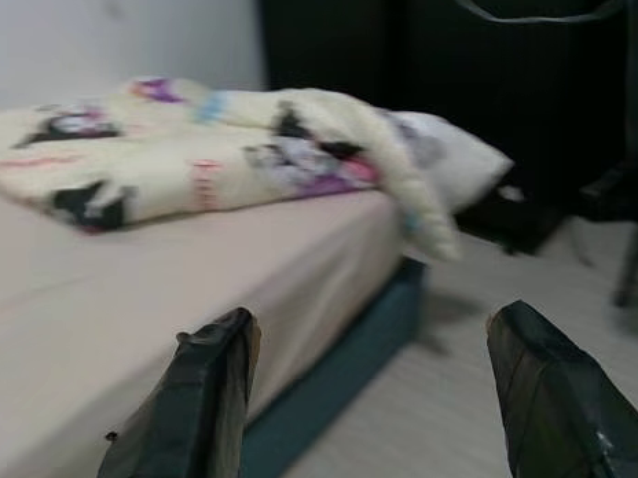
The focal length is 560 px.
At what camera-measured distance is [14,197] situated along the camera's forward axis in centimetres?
101.4

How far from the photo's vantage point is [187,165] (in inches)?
36.05

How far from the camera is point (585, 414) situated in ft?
0.229

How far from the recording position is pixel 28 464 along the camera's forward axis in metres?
0.565

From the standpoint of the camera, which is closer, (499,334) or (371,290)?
(499,334)

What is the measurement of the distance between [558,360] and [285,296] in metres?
0.762

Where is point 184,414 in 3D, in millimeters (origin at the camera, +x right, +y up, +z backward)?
(-17, -22, -69)

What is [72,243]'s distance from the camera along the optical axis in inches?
34.72

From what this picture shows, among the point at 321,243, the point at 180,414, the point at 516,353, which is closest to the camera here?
the point at 180,414

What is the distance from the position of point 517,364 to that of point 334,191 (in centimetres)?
91.3

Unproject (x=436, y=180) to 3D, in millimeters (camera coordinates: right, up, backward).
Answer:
(209, 104, -995)

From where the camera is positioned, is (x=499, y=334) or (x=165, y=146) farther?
(x=165, y=146)

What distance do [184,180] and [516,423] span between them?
34.11 inches

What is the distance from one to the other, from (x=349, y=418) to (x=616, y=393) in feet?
3.566

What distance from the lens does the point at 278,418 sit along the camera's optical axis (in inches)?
36.58

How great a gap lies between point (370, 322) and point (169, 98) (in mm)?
722

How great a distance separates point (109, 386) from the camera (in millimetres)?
631

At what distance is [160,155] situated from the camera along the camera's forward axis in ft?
3.025

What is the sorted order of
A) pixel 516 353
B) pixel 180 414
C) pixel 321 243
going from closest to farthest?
pixel 180 414 < pixel 516 353 < pixel 321 243

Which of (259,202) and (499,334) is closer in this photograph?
(499,334)

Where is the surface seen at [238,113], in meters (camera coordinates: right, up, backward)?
(-0.154, 0.240, -1.070)

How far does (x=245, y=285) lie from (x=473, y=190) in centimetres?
48.0

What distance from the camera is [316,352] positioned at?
915 mm
